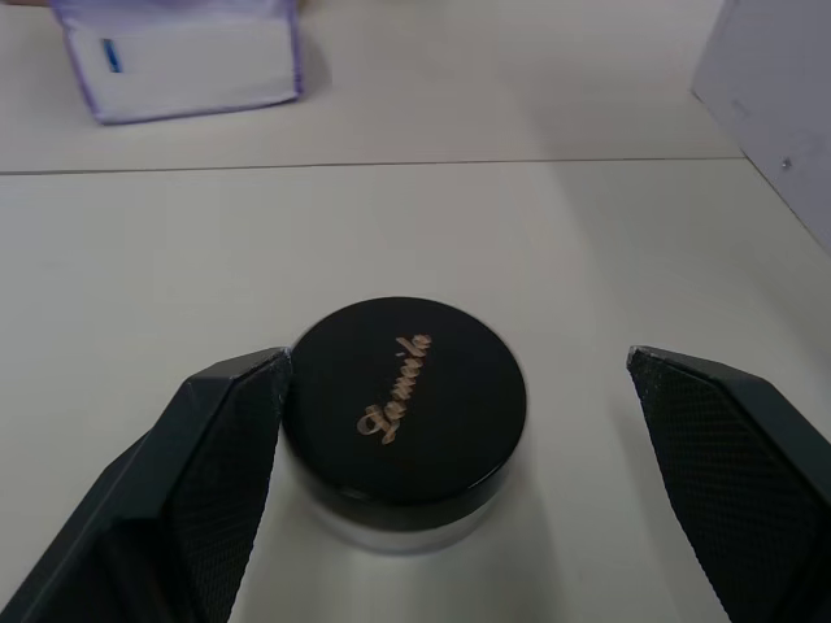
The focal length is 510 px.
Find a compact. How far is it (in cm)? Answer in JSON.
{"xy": [405, 414], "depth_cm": 9.2}
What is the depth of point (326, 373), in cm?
9.7
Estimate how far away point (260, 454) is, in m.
0.08
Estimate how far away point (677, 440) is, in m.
0.08
